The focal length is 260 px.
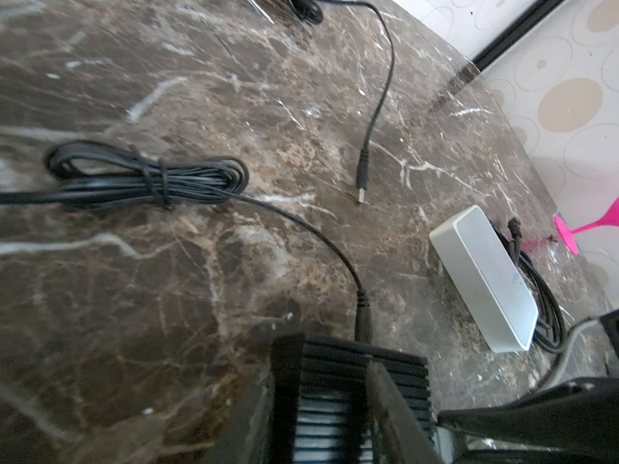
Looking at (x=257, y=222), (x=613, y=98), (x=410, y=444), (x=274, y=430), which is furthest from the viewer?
(x=613, y=98)

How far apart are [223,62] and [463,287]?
226mm

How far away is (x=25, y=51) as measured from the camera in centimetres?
10.5

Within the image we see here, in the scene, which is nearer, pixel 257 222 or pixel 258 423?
pixel 258 423

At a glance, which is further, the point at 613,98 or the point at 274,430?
the point at 613,98

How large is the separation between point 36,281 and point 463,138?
43.0 cm

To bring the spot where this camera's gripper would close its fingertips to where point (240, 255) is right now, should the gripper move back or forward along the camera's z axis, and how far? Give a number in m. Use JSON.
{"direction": "forward", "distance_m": 0.026}

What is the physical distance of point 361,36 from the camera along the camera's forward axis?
29.5 cm

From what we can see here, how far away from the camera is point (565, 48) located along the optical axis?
545 mm

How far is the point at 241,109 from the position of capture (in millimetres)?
154

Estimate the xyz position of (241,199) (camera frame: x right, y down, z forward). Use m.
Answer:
(-0.033, -0.015, 0.130)

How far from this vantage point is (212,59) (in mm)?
157

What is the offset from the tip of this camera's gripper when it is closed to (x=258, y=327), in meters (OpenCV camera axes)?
(-0.025, -0.013, 0.018)

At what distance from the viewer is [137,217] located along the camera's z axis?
104 millimetres

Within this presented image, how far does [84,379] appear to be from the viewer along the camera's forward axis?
8.0 cm

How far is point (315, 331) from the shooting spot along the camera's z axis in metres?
0.126

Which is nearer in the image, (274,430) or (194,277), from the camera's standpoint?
(274,430)

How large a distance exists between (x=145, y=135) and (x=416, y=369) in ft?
0.501

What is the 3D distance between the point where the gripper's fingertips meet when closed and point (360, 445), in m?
0.023

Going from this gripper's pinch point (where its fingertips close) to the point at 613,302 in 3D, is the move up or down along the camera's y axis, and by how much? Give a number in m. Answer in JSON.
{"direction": "down", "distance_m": 0.086}

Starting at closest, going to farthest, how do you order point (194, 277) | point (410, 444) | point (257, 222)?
point (410, 444), point (194, 277), point (257, 222)

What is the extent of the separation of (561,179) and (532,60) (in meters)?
0.271

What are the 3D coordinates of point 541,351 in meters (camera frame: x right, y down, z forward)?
(0.226, 0.109, 0.244)

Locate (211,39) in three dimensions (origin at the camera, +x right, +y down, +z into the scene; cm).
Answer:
(-6.0, -11.1, 16.2)

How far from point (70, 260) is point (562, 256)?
59.2 centimetres

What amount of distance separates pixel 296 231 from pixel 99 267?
0.083m

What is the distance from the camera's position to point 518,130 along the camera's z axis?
2.033 ft
